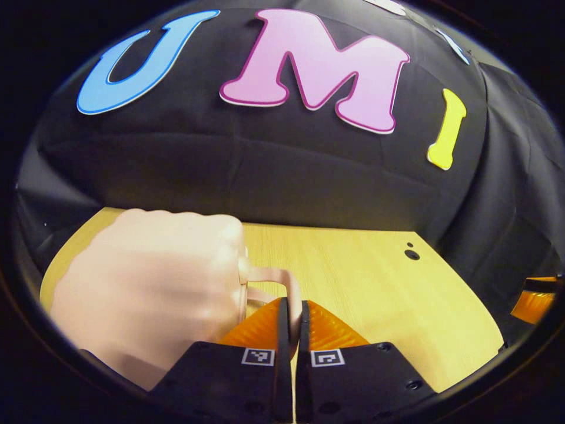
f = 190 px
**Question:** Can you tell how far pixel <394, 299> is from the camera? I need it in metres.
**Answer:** Approx. 0.310 m.

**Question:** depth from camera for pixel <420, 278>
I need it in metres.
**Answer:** Approx. 0.370 m.

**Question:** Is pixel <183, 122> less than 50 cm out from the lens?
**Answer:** Yes.

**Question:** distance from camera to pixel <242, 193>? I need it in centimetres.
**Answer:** Approx. 41.7 cm.

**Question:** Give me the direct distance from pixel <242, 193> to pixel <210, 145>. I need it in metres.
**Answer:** Approx. 0.144 m.

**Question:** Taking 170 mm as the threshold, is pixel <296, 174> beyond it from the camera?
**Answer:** Yes.

